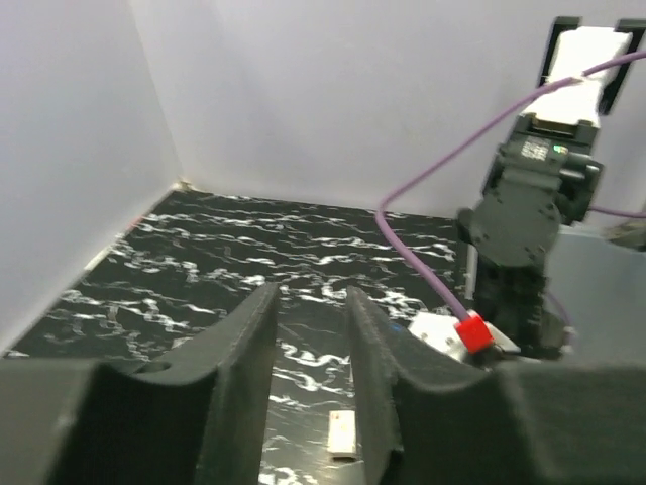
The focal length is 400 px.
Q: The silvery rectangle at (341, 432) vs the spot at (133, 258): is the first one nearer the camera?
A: Yes.
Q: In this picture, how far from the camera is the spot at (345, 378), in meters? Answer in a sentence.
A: The distance from the camera to the spot at (345, 378) is 0.57 meters.
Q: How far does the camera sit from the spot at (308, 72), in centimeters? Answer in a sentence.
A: Seen from the camera, the spot at (308, 72) lies at a depth of 76 centimeters.
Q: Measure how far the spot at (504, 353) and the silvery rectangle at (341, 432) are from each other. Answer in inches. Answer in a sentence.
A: Taking depth into account, the spot at (504, 353) and the silvery rectangle at (341, 432) are 11 inches apart.
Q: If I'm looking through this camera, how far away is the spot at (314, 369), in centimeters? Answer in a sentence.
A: From the lens, the spot at (314, 369) is about 59 centimeters away.
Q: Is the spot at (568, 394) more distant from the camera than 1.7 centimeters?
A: Yes.
